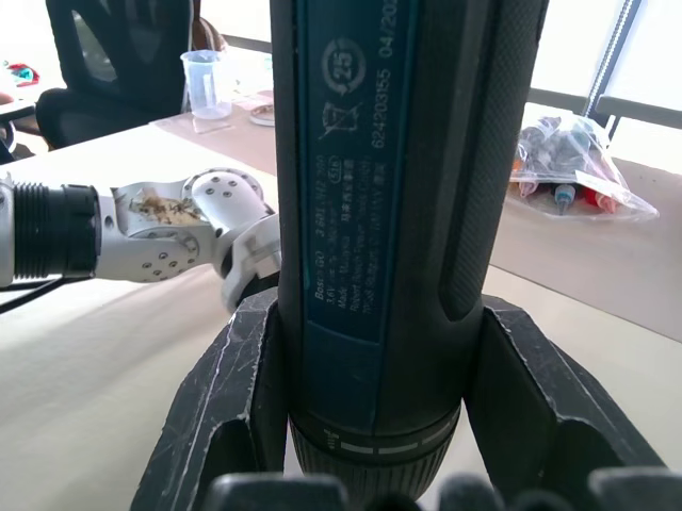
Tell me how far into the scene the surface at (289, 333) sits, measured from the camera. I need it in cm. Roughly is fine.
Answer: Somewhere near 7 centimetres.
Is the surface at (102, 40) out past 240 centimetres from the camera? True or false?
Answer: false
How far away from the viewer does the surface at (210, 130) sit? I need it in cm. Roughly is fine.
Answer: The surface at (210, 130) sits about 67 centimetres away.
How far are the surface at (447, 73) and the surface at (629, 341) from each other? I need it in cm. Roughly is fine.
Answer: ~36 centimetres
